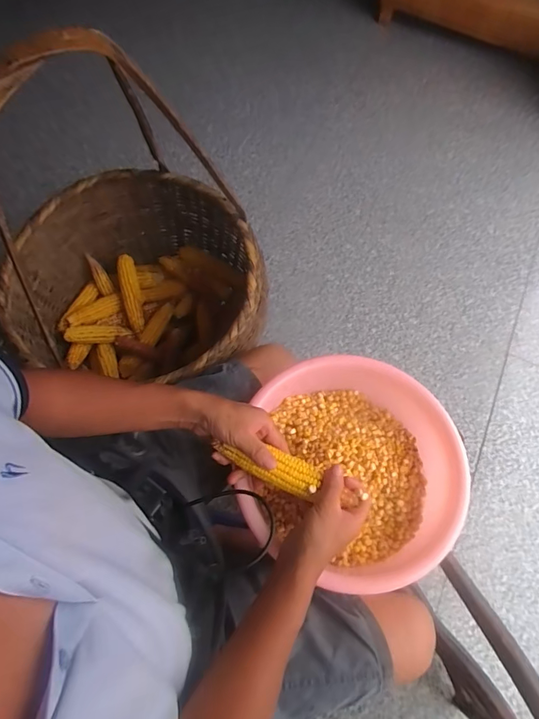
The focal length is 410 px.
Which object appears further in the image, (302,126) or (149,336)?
(302,126)

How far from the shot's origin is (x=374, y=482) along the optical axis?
0.605 m

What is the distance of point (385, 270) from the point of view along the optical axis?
4.009 feet

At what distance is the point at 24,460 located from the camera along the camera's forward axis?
308 millimetres

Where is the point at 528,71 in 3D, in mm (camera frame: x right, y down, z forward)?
(993, -1104, 1573)

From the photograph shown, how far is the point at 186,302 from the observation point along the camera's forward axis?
0.996m

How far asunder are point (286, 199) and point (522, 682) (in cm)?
124.0

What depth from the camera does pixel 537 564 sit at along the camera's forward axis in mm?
915

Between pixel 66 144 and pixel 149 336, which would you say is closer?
pixel 149 336

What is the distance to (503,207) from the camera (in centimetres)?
131.0

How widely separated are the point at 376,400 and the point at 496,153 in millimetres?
1209

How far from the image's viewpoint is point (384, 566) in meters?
0.536

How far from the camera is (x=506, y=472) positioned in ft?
3.288

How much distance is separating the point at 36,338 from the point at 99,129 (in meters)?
0.818

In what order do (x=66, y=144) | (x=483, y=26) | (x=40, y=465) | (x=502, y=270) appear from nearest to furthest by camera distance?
(x=40, y=465), (x=502, y=270), (x=66, y=144), (x=483, y=26)

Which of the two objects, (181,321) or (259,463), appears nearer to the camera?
(259,463)

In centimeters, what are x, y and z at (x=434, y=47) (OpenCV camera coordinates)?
(63.0, -119.4, 156.8)

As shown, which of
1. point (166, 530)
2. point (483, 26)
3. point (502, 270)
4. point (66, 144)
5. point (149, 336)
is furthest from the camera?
point (483, 26)

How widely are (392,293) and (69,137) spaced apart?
115.7 centimetres

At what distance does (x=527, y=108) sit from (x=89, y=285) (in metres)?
1.633

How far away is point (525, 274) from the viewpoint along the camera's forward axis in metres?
1.221

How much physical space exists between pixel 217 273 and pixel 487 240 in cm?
86.3

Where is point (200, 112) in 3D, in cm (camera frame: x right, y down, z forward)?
(-23.7, -85.4, 141.8)
